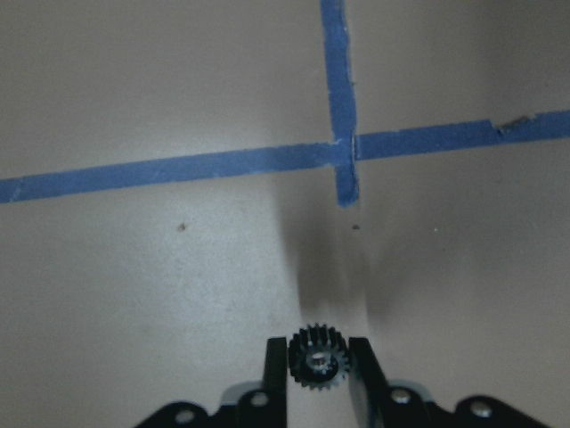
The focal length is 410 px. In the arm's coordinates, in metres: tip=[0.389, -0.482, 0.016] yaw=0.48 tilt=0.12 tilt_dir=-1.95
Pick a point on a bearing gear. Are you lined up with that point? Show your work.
Bearing gear: at (319, 363)
Where the gripper would land: (318, 366)
Error right in the image ≈ 0.001 m
Error up in the image ≈ 0.008 m
Image right, in the arm's axes = (cos(yaw), sin(yaw)) = (cos(0.48), sin(0.48)) = (0.887, 0.462)
Image up, in the arm's axes = (-sin(yaw), cos(yaw)) = (-0.462, 0.887)
Move = error right × image right + error up × image up = 0.001 × (0.887, 0.462) + 0.008 × (-0.462, 0.887) = (-0.003, 0.008) m
New position = tip + move = (0.389, -0.482) + (-0.003, 0.008) = (0.386, -0.474) m
Distance to move = √((-0.003)² + 0.008²) = 0.009 m
Lined up (within 0.02 m)? 0.009 < 0.02, so yes
